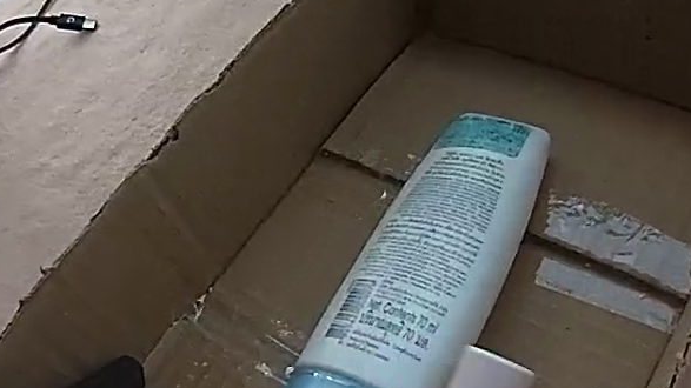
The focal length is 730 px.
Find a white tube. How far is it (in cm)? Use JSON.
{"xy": [374, 368], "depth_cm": 19.8}
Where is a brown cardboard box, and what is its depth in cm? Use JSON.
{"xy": [649, 60], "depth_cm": 25.6}
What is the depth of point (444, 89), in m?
0.294
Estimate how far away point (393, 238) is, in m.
0.224
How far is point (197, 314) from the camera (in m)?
0.263
